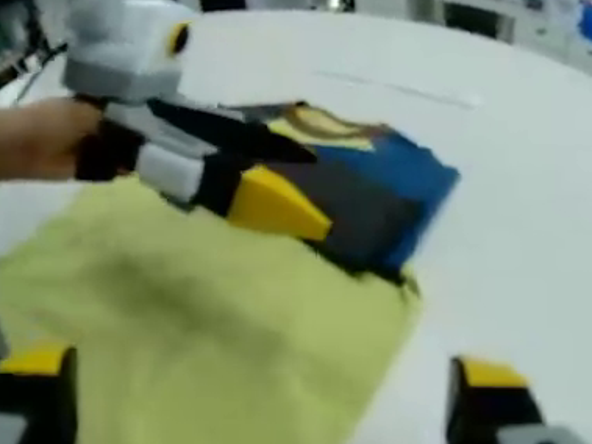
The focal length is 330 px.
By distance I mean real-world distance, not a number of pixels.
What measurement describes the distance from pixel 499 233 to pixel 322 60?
0.491 meters

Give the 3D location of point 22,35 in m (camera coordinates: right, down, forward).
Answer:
(-4.316, -3.002, 3.253)

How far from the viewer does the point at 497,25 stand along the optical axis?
7.487ft

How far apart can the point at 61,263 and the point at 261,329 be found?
0.673ft

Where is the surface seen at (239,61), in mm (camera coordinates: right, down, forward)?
(-112, -338, 628)

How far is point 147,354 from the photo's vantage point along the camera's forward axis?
7.58 inches

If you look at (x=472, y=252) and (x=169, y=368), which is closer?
(x=169, y=368)

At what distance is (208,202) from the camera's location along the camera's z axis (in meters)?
0.134

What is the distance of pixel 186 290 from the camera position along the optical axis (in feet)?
0.760

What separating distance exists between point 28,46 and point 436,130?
19.793ft

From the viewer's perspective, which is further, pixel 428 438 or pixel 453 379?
pixel 428 438

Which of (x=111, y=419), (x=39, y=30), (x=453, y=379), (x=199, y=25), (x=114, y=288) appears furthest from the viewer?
(x=39, y=30)

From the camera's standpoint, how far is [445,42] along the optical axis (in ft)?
2.280

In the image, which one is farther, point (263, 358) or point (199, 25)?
point (199, 25)

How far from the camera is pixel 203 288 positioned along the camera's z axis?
0.233 m

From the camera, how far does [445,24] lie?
2.547 meters

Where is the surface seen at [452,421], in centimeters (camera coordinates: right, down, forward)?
(4.8, 5.9, 7.6)

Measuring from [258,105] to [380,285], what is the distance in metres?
0.326

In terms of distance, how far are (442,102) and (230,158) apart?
1.381ft

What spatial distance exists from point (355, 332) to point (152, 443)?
143mm

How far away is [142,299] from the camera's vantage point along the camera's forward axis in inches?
8.89

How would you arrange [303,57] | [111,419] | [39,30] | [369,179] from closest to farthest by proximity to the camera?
[111,419]
[369,179]
[303,57]
[39,30]

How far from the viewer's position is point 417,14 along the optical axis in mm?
2082
